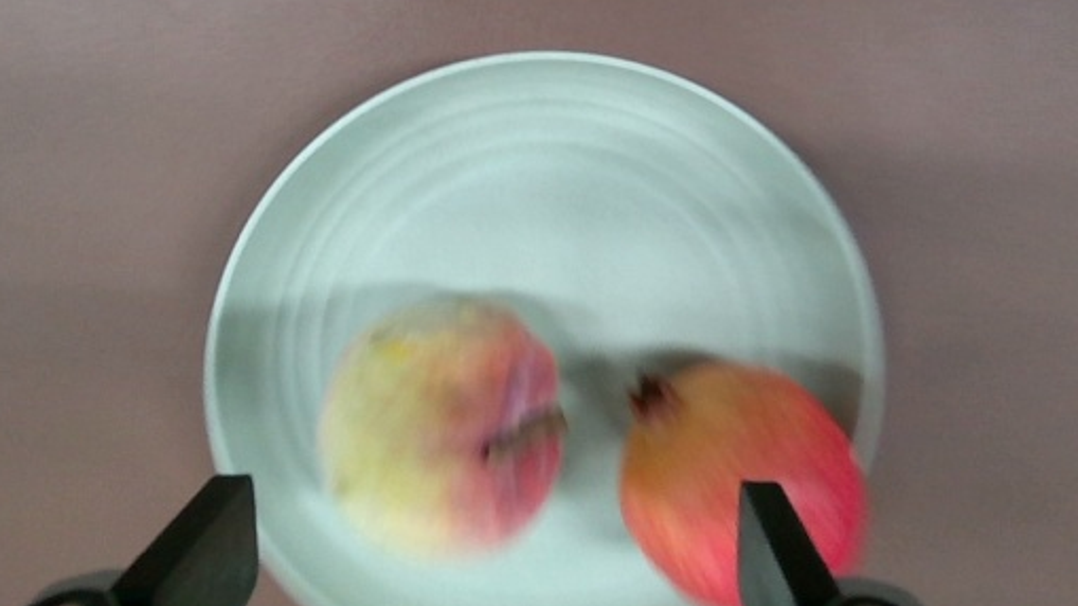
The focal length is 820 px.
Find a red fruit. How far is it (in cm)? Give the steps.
Location: (719, 424)
Edge pixels: (626, 525), (843, 432)
Apparent size = √((843 − 626)² + (525 − 432)²) = 236 px
Physical size ≈ 7.5 cm
Depth = focal length × physical size ÷ apparent size = 820 × 7.5 ÷ 236 = 26.1 cm
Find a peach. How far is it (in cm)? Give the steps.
Location: (441, 418)
Edge pixels: (442, 297), (442, 556)
Apparent size = 556 − 297 = 259 px
Physical size ≈ 8.6 cm
Depth = focal length × physical size ÷ apparent size = 820 × 8.6 ÷ 259 = 27.2 cm
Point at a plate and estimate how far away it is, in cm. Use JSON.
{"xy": [579, 187], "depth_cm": 29.1}
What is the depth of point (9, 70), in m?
0.278
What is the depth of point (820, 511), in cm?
24.5
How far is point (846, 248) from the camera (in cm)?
28.2
